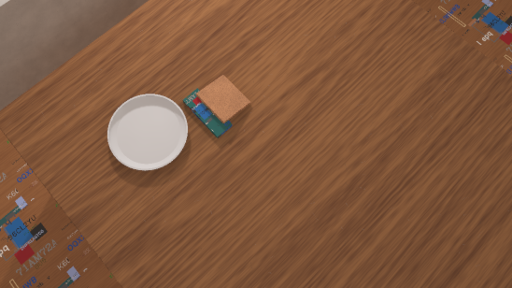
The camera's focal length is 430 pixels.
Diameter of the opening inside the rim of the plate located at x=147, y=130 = 0.19 m
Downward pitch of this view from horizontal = 73°
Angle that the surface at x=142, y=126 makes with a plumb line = 90°
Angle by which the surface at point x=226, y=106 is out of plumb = 79°
